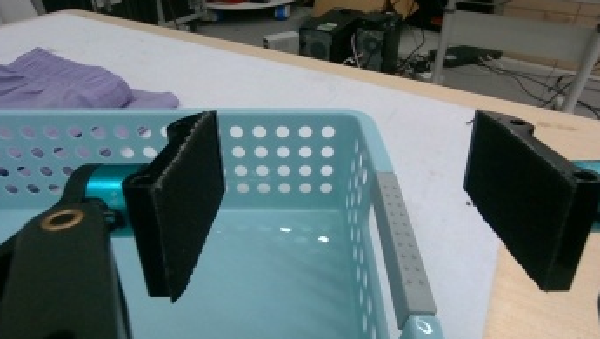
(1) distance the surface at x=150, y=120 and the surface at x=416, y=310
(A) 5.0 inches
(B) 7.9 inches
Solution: (B)
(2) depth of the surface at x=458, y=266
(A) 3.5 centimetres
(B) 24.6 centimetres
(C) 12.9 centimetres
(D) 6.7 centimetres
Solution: (B)
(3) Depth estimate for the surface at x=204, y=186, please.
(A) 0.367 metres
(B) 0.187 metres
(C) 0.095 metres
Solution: (C)
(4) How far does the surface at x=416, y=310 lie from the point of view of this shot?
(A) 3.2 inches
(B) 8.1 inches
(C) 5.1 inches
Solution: (C)
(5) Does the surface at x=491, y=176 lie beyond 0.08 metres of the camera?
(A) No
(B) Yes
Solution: (B)
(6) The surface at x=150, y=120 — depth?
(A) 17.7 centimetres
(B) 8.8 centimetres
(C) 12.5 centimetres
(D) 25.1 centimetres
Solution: (D)
